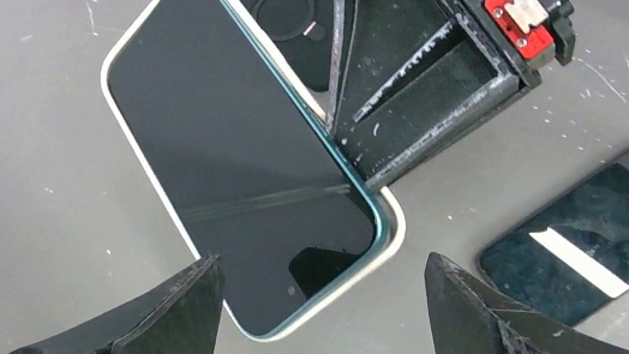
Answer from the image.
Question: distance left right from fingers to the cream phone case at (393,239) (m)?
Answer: Right by 0.024m.

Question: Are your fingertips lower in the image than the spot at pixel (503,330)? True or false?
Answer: False.

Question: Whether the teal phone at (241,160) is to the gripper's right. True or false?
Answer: False.

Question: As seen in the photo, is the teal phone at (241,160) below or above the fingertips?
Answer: Above.

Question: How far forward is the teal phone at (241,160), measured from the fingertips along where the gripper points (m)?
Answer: About 0.046m.

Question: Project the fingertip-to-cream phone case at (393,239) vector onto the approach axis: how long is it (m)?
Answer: About 0.012m.

